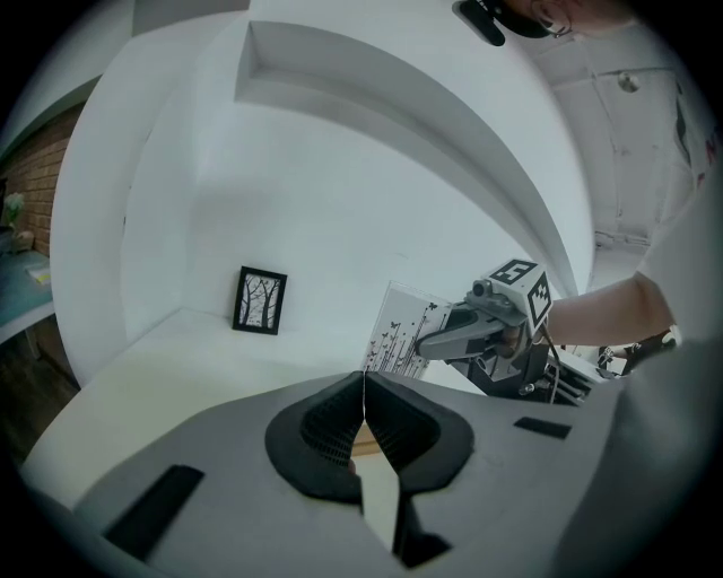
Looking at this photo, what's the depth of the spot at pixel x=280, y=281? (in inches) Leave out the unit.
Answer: 15.3
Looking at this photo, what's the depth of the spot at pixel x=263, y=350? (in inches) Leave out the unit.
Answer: 16.2
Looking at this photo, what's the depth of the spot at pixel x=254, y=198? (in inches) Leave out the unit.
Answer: 13.1
